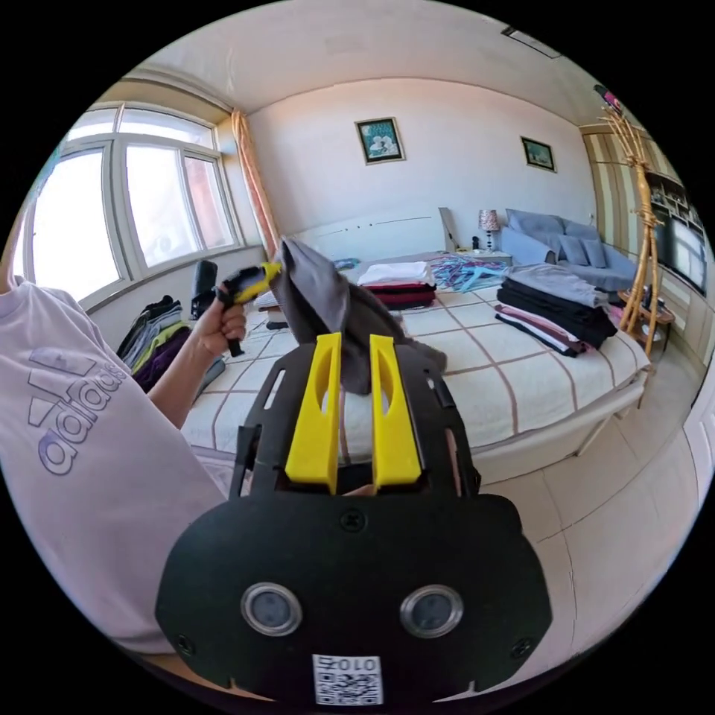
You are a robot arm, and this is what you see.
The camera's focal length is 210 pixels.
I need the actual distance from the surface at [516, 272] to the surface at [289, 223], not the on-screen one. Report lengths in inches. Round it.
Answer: 94 in
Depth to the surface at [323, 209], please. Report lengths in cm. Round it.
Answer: 193 cm
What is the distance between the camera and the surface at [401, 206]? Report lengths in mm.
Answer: 1858 mm
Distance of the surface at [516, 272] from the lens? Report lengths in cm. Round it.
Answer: 48 cm
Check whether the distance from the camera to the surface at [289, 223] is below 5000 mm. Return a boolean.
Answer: true
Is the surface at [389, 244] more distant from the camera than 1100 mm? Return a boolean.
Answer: true
